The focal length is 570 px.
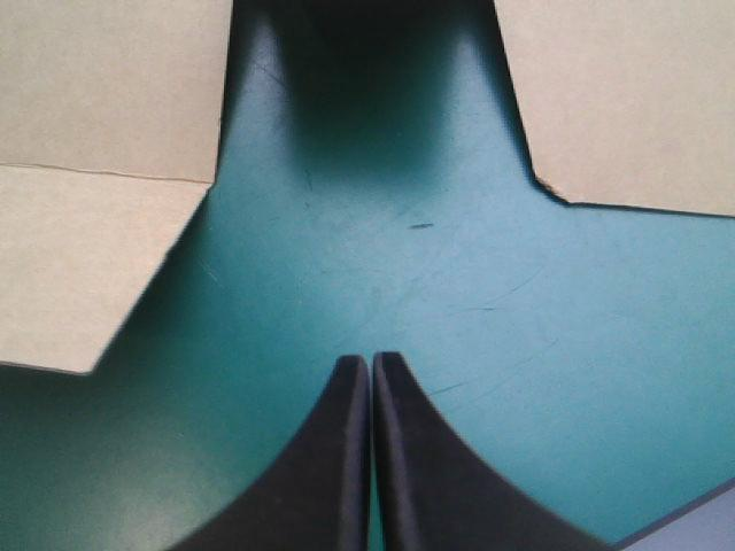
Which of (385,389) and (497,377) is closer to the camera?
(385,389)

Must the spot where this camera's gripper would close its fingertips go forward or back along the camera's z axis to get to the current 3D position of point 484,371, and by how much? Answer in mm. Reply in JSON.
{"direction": "forward", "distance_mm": 87}

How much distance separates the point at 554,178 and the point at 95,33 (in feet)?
0.67

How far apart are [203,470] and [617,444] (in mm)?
145

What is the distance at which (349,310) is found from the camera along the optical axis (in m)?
0.21

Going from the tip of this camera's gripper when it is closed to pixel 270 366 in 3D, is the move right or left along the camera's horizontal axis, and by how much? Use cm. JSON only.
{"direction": "left", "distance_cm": 3.6}

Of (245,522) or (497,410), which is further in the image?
(497,410)

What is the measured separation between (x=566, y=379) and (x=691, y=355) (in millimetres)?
46

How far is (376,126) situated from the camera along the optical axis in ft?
0.77

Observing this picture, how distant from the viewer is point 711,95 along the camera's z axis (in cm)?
23.2

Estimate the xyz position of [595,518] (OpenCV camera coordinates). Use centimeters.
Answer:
(7.8, 9.2, 19.3)

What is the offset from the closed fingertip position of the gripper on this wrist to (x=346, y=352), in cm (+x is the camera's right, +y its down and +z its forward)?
(-0.8, 0.8, 9.0)

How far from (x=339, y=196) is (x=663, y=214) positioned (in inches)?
4.92

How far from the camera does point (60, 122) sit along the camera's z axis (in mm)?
238

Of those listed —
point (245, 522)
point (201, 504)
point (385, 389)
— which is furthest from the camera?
point (201, 504)

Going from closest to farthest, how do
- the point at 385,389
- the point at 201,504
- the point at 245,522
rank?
the point at 245,522 < the point at 385,389 < the point at 201,504

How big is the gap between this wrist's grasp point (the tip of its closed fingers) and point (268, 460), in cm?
9.9

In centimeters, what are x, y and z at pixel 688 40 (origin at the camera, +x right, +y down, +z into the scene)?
(13.5, -8.6, 23.9)

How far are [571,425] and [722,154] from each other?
4.82 inches

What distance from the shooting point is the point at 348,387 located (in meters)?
0.10

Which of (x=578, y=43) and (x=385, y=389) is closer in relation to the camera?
(x=385, y=389)

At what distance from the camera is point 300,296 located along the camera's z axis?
21.6cm

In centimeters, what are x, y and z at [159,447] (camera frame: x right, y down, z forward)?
(-7.3, 7.1, 20.4)

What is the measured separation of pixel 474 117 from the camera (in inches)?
9.16

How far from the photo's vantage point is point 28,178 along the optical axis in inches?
8.85

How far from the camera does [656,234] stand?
21.8 centimetres

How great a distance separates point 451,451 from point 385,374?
2.7 cm
